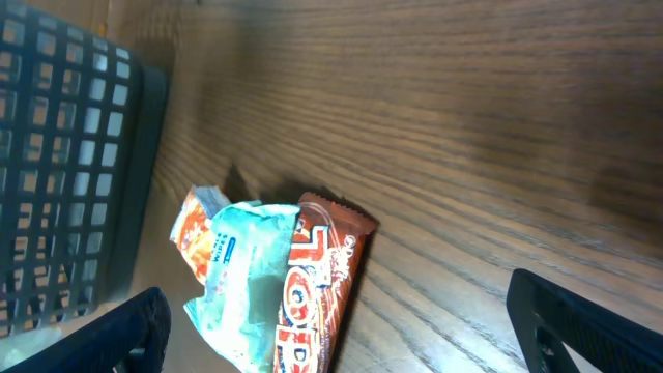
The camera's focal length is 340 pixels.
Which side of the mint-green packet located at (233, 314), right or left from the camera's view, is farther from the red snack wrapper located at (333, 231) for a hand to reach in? left
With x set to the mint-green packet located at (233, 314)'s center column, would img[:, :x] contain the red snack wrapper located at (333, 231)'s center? no
